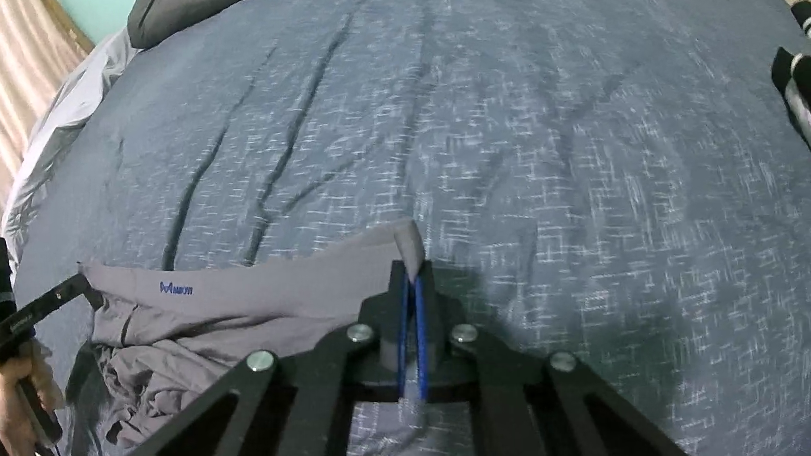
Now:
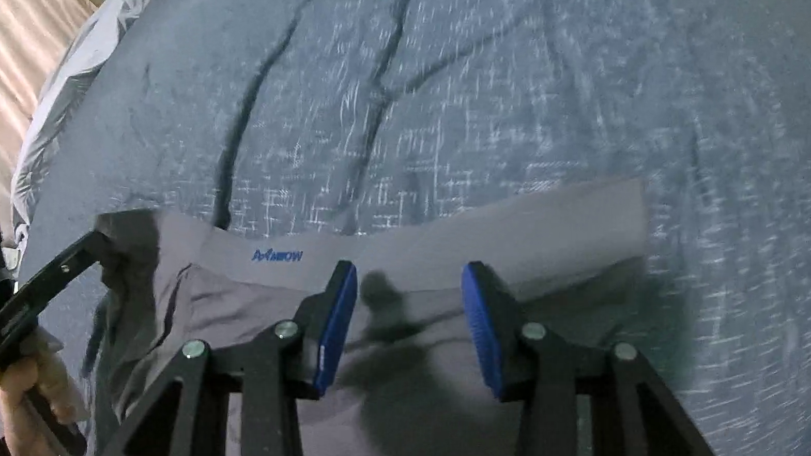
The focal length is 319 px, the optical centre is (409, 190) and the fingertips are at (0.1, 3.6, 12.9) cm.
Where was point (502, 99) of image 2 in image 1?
[345, 225]
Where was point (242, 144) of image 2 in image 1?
[179, 242]
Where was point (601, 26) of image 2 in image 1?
[460, 135]
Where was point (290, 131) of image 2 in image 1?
[208, 238]
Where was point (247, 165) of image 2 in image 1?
[180, 261]
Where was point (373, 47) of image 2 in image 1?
[265, 170]
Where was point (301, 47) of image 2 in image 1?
[224, 159]
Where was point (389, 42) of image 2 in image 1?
[278, 165]
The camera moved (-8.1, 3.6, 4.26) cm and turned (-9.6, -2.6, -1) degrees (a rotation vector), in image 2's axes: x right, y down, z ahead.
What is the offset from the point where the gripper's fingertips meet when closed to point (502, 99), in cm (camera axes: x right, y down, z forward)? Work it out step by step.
Match in image 1: (345, 225)
Lens distortion: small
Without the rotation = (345, 225) rotated by (9.6, 2.6, 1) degrees = (360, 170)
Parallax in x = 360 − 502 = -142 px
Pixels from centre = 360 − 409 = -49 px
Depth = (focal length × move right − pixels from centre × move ahead) / parallax = (319 × (-8.1) − (-49) × 4.26) / (-142) = (-2583.9 − (-208.74)) / (-142) = -2375.16 / (-142) = 16.7 cm
Right of the camera ≈ 5.1 cm
Down from the camera ≈ -5.1 cm
Offset = (right, down, depth) − fingertips = (5.1, -5.1, 16.7) − (0.1, 3.6, 12.9) = (5.0, -8.7, 3.8) cm
Between the fingers? no
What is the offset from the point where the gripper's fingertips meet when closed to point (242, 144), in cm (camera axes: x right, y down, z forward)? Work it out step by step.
Match in image 1: (179, 242)
Lens distortion: too large to triangulate
Estimated depth ≈ 20.1 cm
Right of the camera ≈ -11.8 cm
Down from the camera ≈ -3.3 cm
Offset = (right, down, depth) − fingertips = (-11.8, -3.3, 20.1) − (0.1, 3.6, 12.9) = (-11.9, -6.9, 7.2) cm
Between the fingers? no
